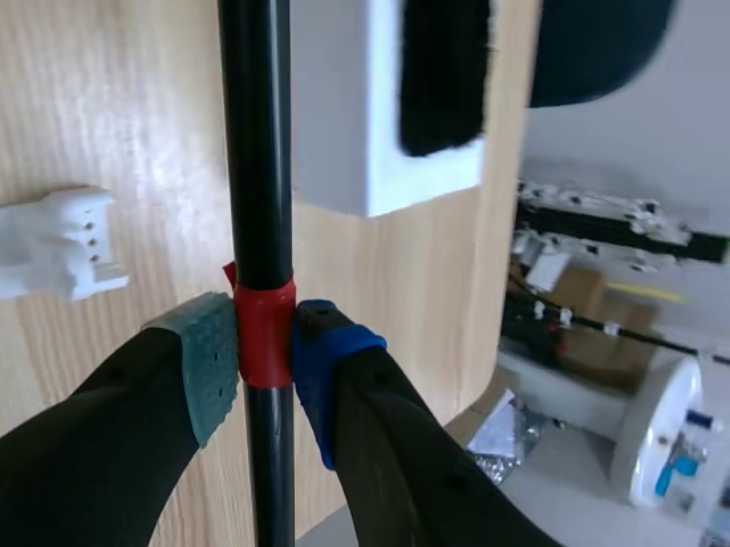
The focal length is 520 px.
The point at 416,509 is 23.3 centimetres above the table.
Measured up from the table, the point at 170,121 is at 0.0 centimetres.
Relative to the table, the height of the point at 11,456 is 19.5 centimetres.
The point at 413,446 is 22.6 centimetres above the table.
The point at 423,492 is 23.2 centimetres above the table.
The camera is 25.9 centimetres above the table.
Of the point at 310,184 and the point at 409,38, the point at 409,38 is higher.
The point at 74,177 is 0.0 centimetres above the table.
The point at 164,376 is 18.5 centimetres above the table.
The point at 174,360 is 18.2 centimetres above the table.
